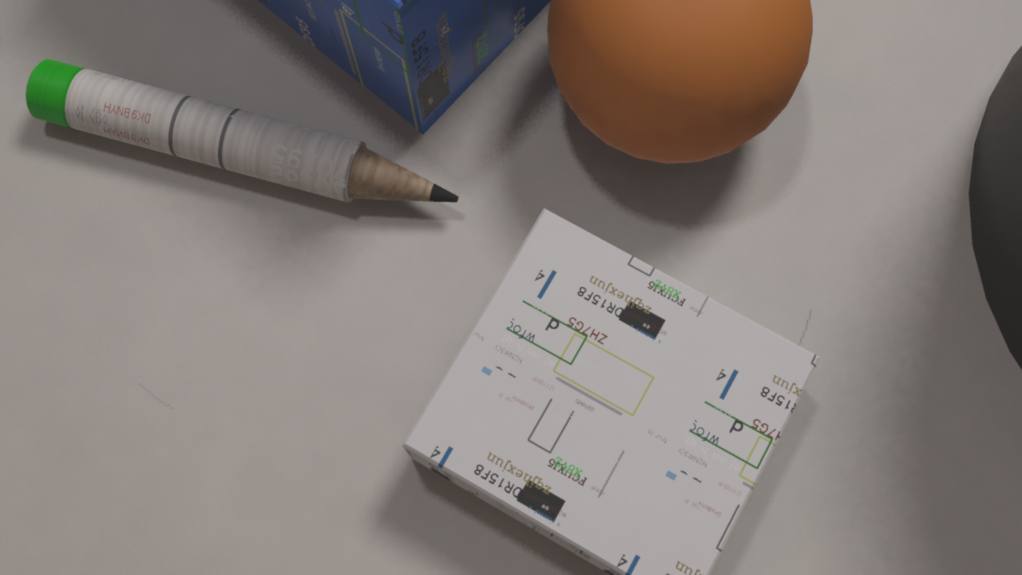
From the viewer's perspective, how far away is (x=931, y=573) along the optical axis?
317mm

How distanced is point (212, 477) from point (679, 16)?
0.18 meters

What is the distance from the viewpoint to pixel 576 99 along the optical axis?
31.4cm

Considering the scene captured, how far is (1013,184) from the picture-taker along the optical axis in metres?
0.31

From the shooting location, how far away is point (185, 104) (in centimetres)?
33.6

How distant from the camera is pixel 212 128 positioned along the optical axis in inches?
13.12

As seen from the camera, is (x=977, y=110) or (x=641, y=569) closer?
(x=641, y=569)

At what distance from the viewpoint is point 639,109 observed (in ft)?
0.99

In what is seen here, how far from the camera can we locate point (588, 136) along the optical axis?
1.156 feet

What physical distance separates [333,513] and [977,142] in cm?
22.5

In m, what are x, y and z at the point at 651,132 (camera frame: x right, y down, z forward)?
(0.038, -0.042, 0.306)

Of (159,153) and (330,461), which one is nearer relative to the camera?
(330,461)

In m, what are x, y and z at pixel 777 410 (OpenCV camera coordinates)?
(0.071, 0.033, 0.300)

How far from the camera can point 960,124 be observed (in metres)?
0.35

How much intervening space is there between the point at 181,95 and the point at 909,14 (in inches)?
9.10

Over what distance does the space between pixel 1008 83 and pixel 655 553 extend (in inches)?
6.99

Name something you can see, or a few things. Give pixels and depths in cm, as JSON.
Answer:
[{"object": "marker", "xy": [220, 136], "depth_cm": 33.3}]

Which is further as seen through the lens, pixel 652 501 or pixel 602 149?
pixel 602 149
